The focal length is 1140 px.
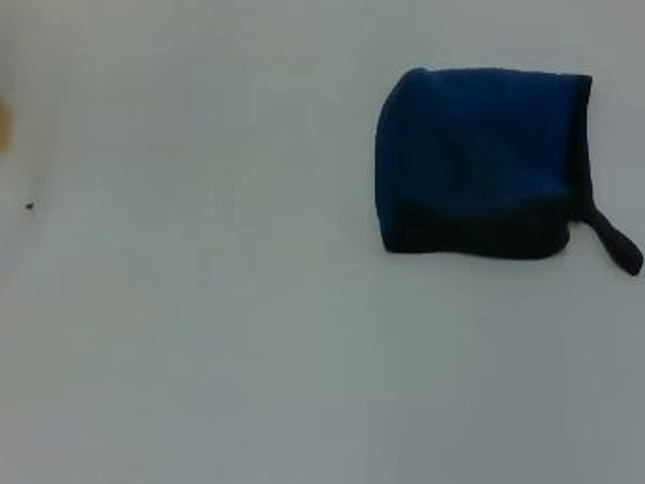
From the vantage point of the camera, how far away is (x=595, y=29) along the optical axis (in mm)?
683

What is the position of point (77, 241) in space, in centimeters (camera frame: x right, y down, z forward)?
(-12.6, 0.0, 58.8)

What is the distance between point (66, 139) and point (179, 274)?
110 mm

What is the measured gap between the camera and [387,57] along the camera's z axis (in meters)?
0.668

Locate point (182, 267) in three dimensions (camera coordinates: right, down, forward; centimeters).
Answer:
(-7.1, 1.3, 58.0)

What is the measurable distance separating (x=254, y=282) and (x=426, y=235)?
3.62 inches

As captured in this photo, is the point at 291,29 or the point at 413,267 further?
the point at 291,29

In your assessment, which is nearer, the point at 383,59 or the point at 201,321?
the point at 201,321

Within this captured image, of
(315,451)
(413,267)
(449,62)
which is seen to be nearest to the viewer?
(315,451)

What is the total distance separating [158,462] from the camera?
51.6 cm

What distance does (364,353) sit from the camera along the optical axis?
0.552m

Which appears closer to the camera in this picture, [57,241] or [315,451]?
[315,451]

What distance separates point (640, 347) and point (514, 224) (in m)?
0.089

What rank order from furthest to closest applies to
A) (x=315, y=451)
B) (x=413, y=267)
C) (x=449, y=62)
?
(x=449, y=62) → (x=413, y=267) → (x=315, y=451)

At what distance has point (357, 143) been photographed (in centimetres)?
63.0

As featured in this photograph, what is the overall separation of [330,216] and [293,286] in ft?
0.158

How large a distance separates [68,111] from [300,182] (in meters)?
0.138

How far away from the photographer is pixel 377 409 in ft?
1.753

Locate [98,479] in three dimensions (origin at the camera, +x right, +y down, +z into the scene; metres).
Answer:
(-0.102, 0.108, 0.511)

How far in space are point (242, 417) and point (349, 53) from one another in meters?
0.241

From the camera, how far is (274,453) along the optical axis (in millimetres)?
520

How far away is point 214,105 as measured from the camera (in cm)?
64.3

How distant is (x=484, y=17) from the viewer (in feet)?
2.252
